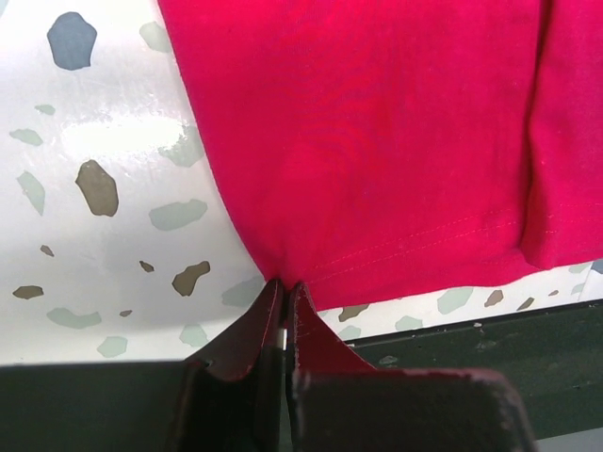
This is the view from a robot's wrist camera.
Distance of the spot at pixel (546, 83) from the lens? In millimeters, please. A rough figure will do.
127 mm

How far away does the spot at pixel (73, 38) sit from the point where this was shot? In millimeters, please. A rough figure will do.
103 mm

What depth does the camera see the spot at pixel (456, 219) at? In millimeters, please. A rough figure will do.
150 mm

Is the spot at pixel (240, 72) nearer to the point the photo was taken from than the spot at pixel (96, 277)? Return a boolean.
True

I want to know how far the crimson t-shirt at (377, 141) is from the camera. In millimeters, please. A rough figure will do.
130 mm

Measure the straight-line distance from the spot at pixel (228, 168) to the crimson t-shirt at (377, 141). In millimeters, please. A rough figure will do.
53 mm

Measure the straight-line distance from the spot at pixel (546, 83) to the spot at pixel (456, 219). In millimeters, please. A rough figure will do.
57 mm

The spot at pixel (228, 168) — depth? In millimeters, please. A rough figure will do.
126 mm

